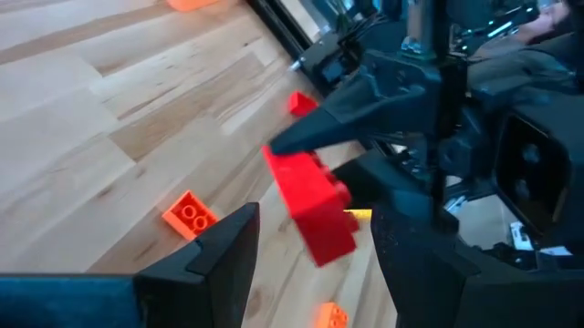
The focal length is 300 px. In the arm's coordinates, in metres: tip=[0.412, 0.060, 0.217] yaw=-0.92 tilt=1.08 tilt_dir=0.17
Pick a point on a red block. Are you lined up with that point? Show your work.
Red block: pixel (315, 195)
Going straight down, the gripper lands at: (321, 218)
Offset right in the image ≈ -0.003 m
Offset up in the image ≈ 0.009 m
Image right, in the arm's axes = (cos(yaw), sin(yaw)) = (cos(-0.92), sin(-0.92)) = (0.606, -0.796)
Image up, in the arm's axes = (-sin(yaw), cos(yaw)) = (0.796, 0.606)
Move = offset right · image right + offset up · image up = -0.003 · (0.606, -0.796) + 0.009 · (0.796, 0.606) = (0.005, 0.008) m
Target = tip + move = (0.412, 0.060) + (0.005, 0.008) = (0.417, 0.068) m
Distance to move = √(0.005² + 0.008²) = 0.009 m
Lined up (within 0.02 m)? 0.009 < 0.02, so yes
